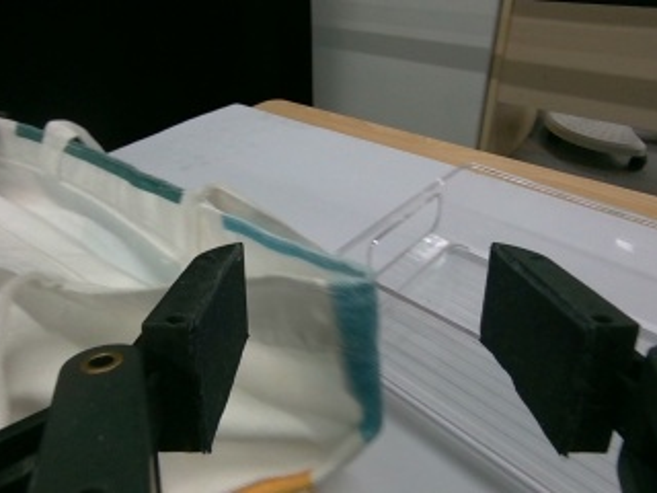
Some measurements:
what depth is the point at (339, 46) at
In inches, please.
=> 69.2 in
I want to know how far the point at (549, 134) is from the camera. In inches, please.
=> 72.0 in
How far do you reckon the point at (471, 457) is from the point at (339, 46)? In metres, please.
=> 1.770 m
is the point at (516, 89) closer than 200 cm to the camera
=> Yes
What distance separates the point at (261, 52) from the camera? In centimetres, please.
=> 162.3 cm
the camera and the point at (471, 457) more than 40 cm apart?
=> No
